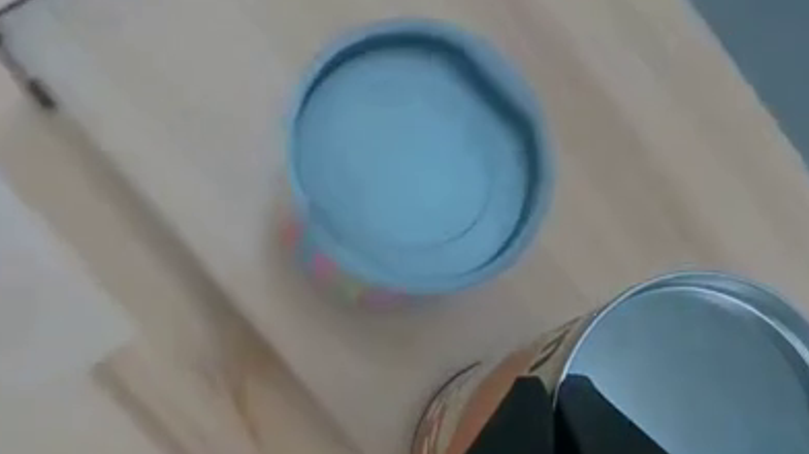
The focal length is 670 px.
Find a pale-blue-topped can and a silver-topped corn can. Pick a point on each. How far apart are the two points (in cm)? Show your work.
Pale-blue-topped can: pixel (413, 155), depth ≈ 15.4 cm
Silver-topped corn can: pixel (725, 395), depth ≈ 12.4 cm
Gap across the image ≈ 7.8 cm
Depth gap = 15.4 - 12.4 = 3.0 cm
Total distance = √(gap across the image² + depth gap²) = √(7.8² + 3.0²) = 8.4 cm
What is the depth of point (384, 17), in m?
0.217
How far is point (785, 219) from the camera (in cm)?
24.8
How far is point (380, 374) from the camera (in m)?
0.198
